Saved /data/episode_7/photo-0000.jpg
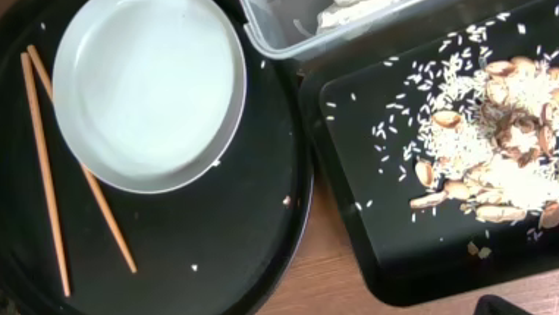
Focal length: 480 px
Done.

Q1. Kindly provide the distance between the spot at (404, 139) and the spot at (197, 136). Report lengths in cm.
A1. 17.4

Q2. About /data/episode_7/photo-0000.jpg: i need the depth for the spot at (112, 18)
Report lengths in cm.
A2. 42.2

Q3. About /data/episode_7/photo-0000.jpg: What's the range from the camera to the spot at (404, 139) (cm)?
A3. 38.5

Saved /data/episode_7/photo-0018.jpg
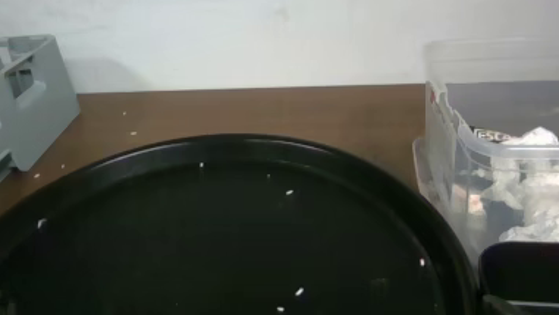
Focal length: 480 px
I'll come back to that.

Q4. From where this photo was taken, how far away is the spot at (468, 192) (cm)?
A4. 29.3

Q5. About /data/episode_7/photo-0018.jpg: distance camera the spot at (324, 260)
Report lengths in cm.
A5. 34.6

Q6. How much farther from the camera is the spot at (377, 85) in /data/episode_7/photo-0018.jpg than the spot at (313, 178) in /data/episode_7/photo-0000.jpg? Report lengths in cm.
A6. 21.9

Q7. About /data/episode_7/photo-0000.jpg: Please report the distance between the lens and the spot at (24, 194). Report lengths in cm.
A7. 46.1

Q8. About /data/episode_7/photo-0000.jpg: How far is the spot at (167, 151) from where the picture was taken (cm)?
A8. 42.4

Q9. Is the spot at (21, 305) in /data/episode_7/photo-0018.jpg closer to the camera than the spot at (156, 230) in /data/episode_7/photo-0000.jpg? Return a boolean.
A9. true

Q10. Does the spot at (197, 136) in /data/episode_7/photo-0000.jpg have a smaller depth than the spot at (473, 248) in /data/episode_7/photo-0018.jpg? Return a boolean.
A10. false

